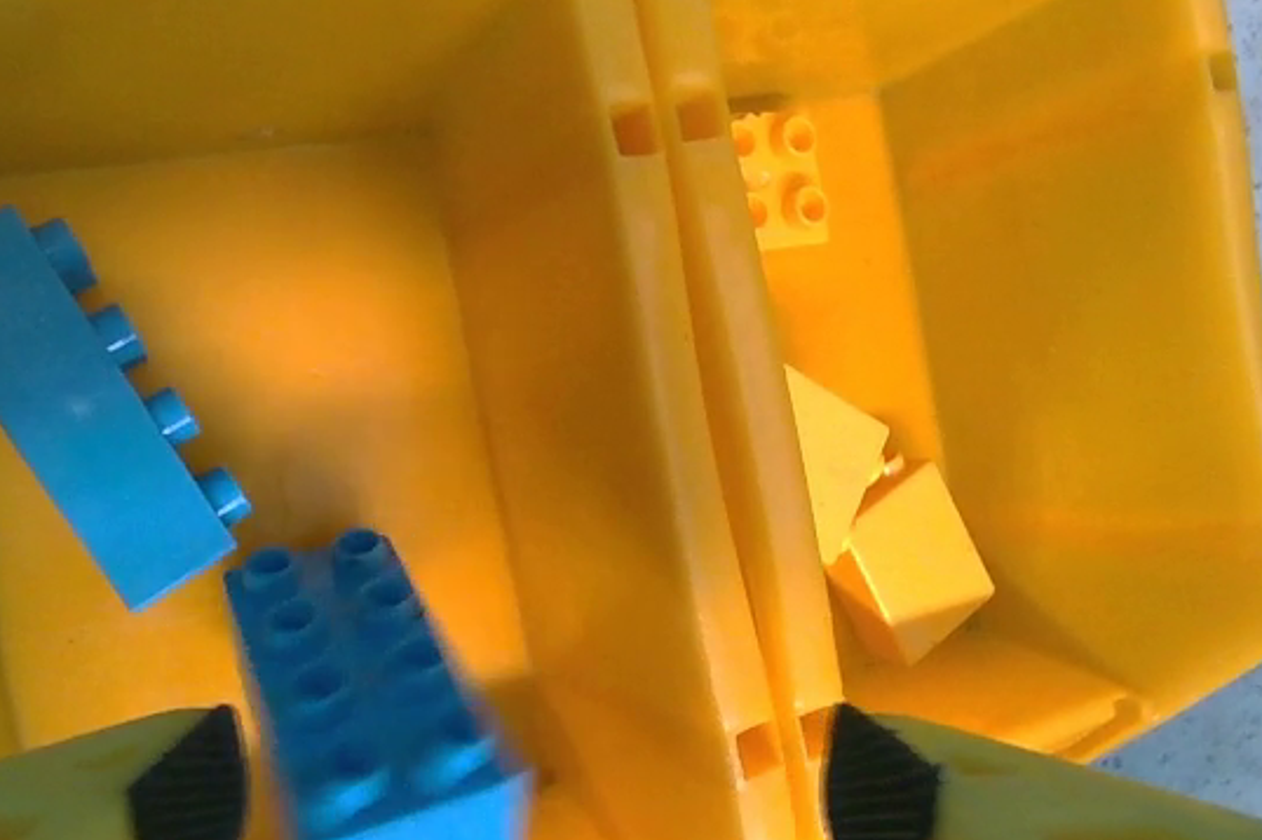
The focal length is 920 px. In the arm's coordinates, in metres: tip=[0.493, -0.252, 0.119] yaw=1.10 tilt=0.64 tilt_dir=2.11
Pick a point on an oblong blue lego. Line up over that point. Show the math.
Oblong blue lego: at (66, 402)
Spot straight below the gripper: (438, 680)
Offset right in the image ~ -0.052 m
Offset up in the image ~ 0.040 m
Image right, in the arm's axes = (cos(yaw), sin(yaw)) = (cos(1.10), sin(1.10)) = (0.454, 0.891)
Image up, in the arm's axes = (-sin(yaw), cos(yaw)) = (-0.891, 0.454)
Move = offset right * image right + offset up * image up = -0.052 * (0.454, 0.891) + 0.040 * (-0.891, 0.454) = (-0.059, -0.028) m
Goal = tip + move = (0.493, -0.252) + (-0.059, -0.028) = (0.434, -0.280) m
Length of the move = sqrt((-0.059)**2 + (-0.028)**2) = 0.065 m
Lined up before the move (within 0.02 m)? 0.065 >= 0.02, so no
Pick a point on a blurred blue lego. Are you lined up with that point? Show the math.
Blurred blue lego: at (378, 733)
Spot straight below the gripper: (438, 680)
Offset right in the image ~ -0.008 m
Offset up in the image ~ -0.006 m
Image right, in the arm's axes = (cos(yaw), sin(yaw)) = (cos(1.10), sin(1.10)) = (0.454, 0.891)
Image up, in the arm's axes = (-sin(yaw), cos(yaw)) = (-0.891, 0.454)
Move = offset right * image right + offset up * image up = -0.008 * (0.454, 0.891) + (-0.006) * (-0.891, 0.454) = (0.002, -0.010) m
Goal = tip + move = (0.493, -0.252) + (0.002, -0.010) = (0.495, -0.262) m
Length of the move = sqrt(0.002**2 + (-0.010)**2) = 0.010 m
Lined up (within 0.02 m)? 0.010 < 0.02, so yes
